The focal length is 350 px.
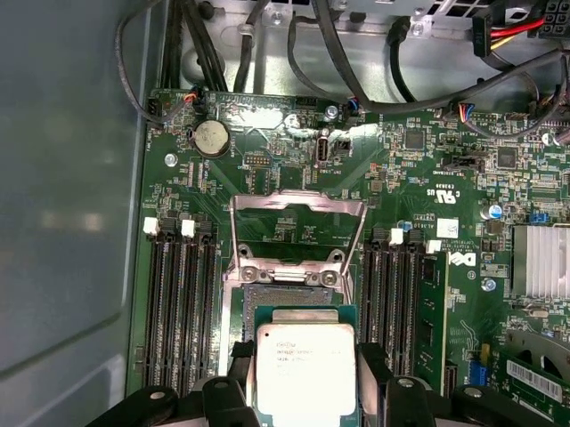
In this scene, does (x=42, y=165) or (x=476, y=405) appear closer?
(x=476, y=405)

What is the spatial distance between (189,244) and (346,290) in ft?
0.310

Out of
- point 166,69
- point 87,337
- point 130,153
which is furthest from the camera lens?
point 166,69

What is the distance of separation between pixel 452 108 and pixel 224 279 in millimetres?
166

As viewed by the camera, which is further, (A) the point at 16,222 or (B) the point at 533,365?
(B) the point at 533,365

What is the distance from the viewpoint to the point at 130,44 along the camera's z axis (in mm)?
187

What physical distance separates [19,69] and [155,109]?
9.7cm

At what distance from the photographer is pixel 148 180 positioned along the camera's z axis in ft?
0.688

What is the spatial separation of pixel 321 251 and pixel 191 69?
145 millimetres

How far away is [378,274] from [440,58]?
0.493ft

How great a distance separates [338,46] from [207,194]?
0.356 ft

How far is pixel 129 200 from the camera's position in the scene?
201 mm

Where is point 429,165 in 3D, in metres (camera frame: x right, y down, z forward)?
(0.089, -0.032, 0.215)

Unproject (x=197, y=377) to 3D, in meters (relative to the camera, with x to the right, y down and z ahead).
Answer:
(-0.051, 0.092, 0.203)

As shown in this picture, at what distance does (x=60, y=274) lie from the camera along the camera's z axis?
5.48 inches

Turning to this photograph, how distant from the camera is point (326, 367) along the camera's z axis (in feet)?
0.480

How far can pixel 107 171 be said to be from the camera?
173 mm

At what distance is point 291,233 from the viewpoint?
0.210m

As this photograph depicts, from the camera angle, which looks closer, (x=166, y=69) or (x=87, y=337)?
(x=87, y=337)

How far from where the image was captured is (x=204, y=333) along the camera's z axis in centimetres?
20.4

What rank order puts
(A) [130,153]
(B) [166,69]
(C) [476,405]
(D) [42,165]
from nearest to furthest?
(C) [476,405], (D) [42,165], (A) [130,153], (B) [166,69]

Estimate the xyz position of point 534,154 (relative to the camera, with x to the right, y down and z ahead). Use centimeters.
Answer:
(15.5, -4.0, 21.6)

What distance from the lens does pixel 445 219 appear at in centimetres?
21.3
